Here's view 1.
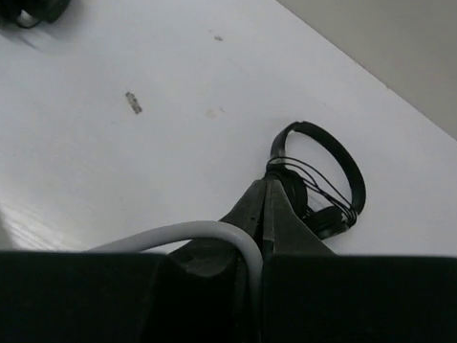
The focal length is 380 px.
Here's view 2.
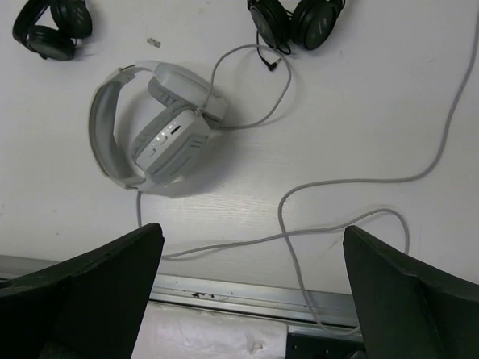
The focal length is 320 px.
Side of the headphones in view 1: right.
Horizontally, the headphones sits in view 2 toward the left.
